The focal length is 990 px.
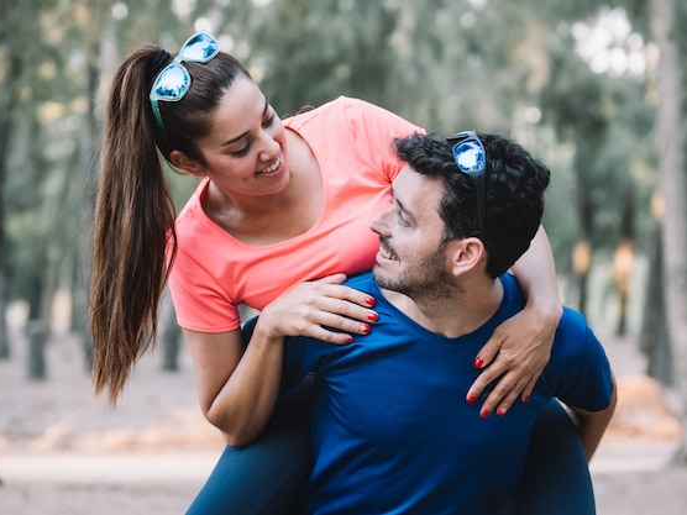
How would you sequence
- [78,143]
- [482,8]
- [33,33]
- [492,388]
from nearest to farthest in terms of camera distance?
[492,388], [33,33], [482,8], [78,143]

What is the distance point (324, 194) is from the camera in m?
3.06

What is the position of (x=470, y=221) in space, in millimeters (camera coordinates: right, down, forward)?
(333, -94, 2593)

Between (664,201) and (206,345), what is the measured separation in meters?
7.17

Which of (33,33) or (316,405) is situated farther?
(33,33)

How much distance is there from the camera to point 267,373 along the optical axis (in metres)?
2.72

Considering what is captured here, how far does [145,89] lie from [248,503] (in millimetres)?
1233

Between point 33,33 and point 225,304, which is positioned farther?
point 33,33

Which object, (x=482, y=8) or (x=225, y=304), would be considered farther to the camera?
(x=482, y=8)

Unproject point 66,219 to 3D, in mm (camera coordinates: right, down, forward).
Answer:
(-5547, -766, 19874)

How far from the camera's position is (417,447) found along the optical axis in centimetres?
265

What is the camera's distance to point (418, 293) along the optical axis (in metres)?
2.64

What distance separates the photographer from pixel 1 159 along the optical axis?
841 centimetres

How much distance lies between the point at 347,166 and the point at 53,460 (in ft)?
30.2

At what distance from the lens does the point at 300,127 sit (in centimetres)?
321

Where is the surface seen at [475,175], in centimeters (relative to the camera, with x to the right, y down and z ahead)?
(34, -21, 256)

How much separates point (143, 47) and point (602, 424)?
1.83 metres

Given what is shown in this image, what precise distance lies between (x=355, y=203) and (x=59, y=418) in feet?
42.2

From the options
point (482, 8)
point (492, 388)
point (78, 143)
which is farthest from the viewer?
point (78, 143)

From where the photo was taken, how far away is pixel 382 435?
8.74 ft

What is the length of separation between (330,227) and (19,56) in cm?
600

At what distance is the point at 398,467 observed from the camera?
2.69 meters

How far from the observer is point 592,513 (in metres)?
2.92
